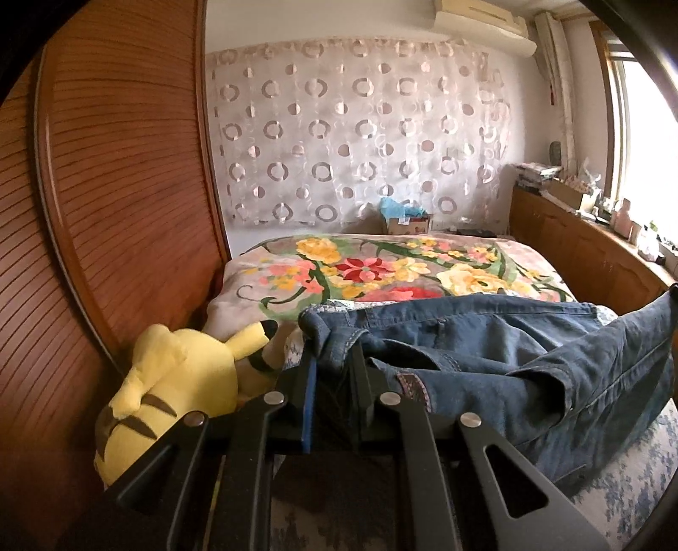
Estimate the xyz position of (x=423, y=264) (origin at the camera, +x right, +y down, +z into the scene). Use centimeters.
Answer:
(36.9, -7.5, 100.9)

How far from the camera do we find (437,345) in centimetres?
30.6

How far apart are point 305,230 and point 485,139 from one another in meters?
1.57

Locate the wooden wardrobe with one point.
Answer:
(106, 191)

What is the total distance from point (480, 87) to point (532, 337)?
1.99 meters

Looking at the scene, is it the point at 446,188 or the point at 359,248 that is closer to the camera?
the point at 359,248

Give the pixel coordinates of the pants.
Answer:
(487, 352)

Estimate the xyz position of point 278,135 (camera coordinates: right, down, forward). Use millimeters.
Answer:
(-372, -1022, 1577)

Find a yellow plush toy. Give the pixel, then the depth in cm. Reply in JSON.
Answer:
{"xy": [178, 382], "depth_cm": 34.5}

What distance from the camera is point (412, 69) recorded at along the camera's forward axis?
1.29 m

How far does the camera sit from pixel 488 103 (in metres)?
1.33

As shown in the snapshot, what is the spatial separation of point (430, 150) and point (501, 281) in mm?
1182

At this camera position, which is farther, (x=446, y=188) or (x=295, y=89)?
(x=446, y=188)

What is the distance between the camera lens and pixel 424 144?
1584 millimetres

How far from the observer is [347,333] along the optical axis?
110 mm

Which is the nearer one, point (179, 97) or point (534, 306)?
point (534, 306)

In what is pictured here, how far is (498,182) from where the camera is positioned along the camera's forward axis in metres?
1.64

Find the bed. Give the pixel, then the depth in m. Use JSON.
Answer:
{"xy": [382, 271], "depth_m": 0.975}

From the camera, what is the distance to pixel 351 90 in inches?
55.35

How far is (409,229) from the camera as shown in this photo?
5.429 ft

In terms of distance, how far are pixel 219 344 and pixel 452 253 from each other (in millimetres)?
1019
